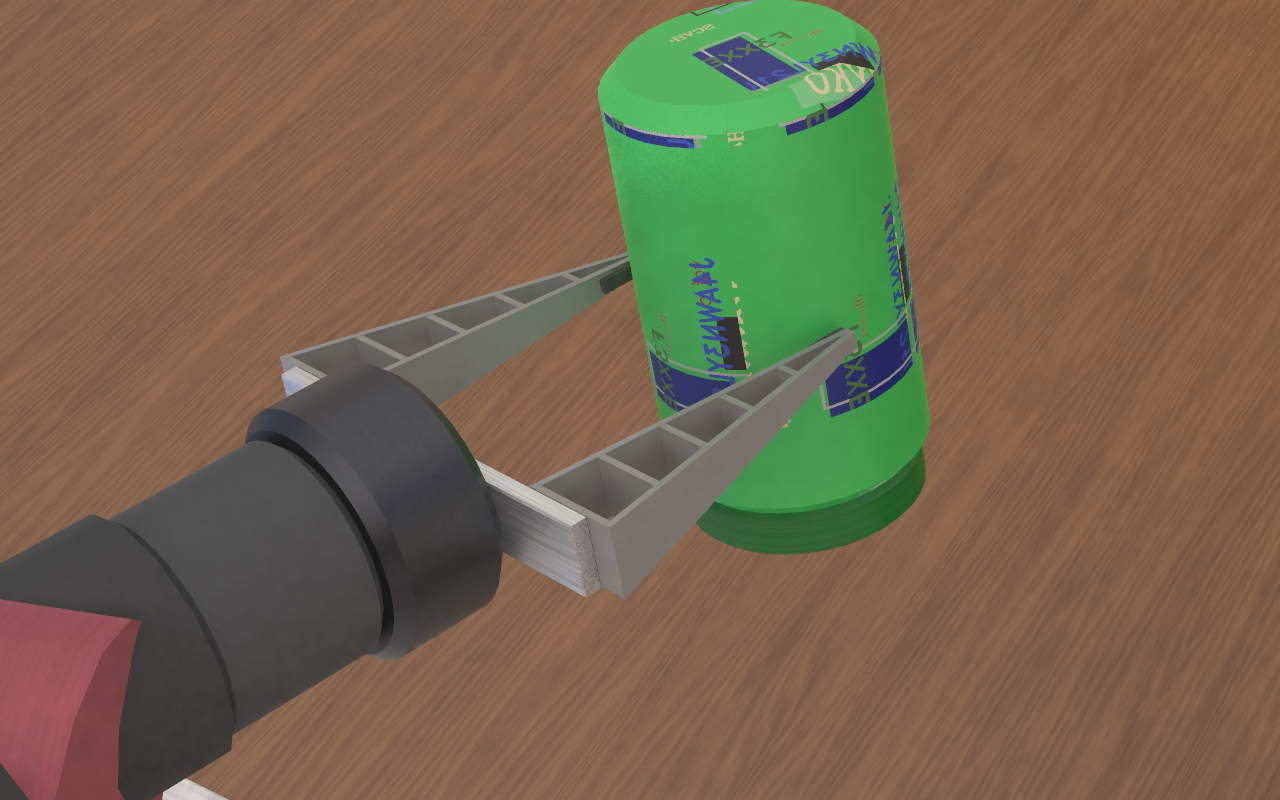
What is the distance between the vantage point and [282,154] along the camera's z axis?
2428mm

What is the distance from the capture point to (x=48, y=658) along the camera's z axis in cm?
66.8

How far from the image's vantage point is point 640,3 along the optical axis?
2595mm

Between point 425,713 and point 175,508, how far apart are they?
127.2 centimetres

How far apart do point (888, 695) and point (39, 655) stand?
4.519ft

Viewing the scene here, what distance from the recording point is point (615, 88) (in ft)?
2.623

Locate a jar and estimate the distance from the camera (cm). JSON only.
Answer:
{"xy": [774, 255], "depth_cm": 79.2}

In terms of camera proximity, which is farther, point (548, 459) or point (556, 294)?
point (548, 459)

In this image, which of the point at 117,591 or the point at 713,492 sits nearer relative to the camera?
the point at 117,591

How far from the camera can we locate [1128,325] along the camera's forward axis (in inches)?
90.09

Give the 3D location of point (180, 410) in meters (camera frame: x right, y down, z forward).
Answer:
(-0.352, 0.008, 2.198)

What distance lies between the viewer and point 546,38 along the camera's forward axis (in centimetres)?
255.4

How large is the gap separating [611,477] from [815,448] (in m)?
0.091

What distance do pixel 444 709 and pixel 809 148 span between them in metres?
1.251

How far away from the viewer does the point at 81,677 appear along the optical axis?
2.177 feet

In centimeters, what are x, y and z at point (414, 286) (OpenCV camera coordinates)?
(-18.1, -9.1, 230.7)

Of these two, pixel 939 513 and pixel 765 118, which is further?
pixel 939 513

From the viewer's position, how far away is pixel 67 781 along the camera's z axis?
656mm
